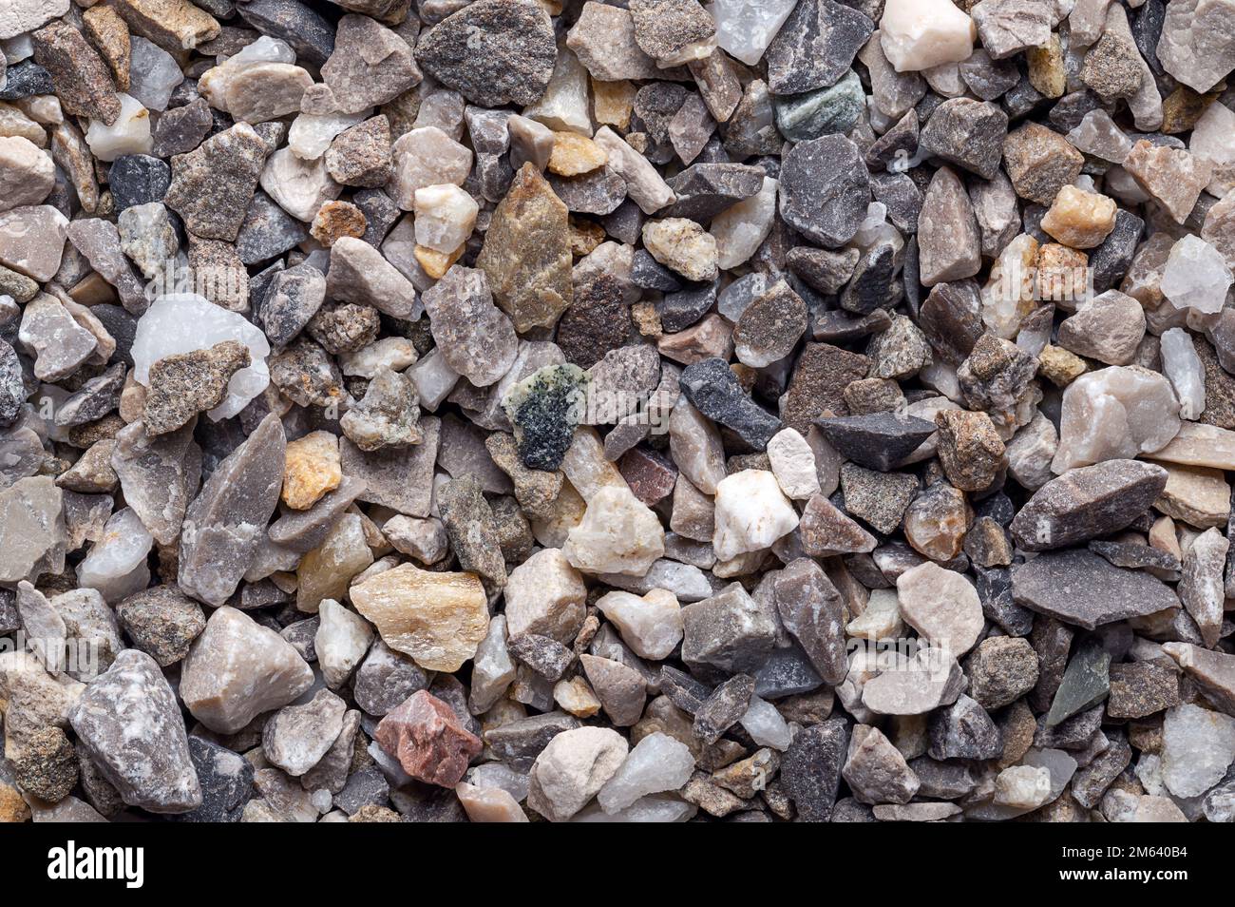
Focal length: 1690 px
[request] How much jaw opening does the tan angular rock at (529, 252) require (cm)? Reply in plain English.
[reply] The tan angular rock at (529, 252) has a width of 1.2 cm.
[request] Tell me the actual length of the beige stone at (427, 614). Answer in cm. Reply in plain English.
[reply] Tip to tip, the beige stone at (427, 614) measures about 1.8 cm.
[request] Width across the reddish brown stone at (427, 741), please. Answer in cm. Reply in plain English.
[reply] From the image, the width of the reddish brown stone at (427, 741) is estimated at 1.2 cm.
